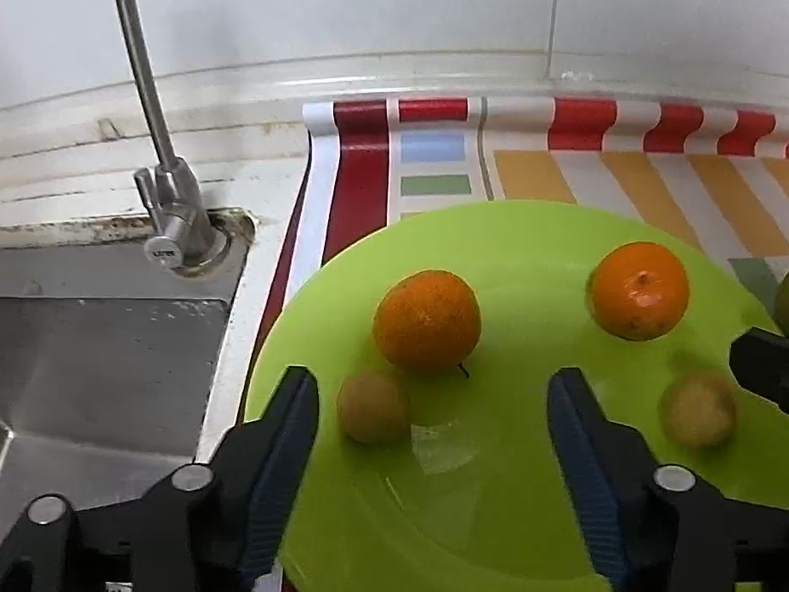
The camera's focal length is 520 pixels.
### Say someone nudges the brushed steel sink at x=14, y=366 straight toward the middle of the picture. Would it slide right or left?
right

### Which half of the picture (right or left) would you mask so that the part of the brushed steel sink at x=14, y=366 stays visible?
right

